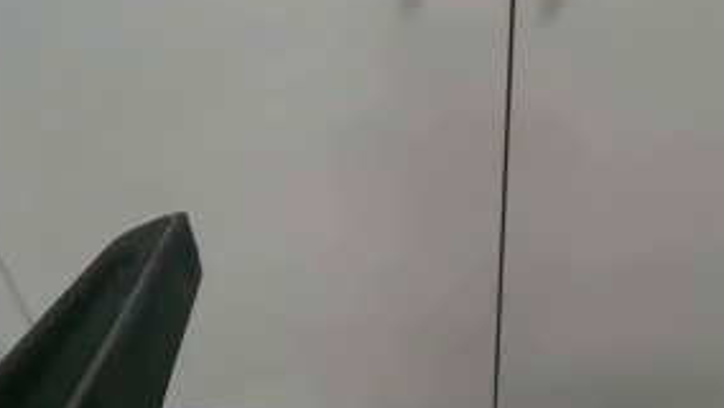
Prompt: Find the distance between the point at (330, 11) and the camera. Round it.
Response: That's 47 cm.

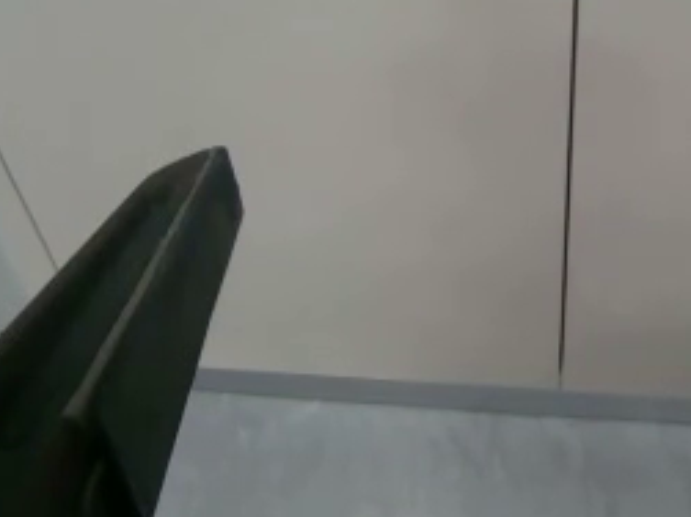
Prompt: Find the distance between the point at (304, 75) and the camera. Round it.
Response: That's 52 cm.

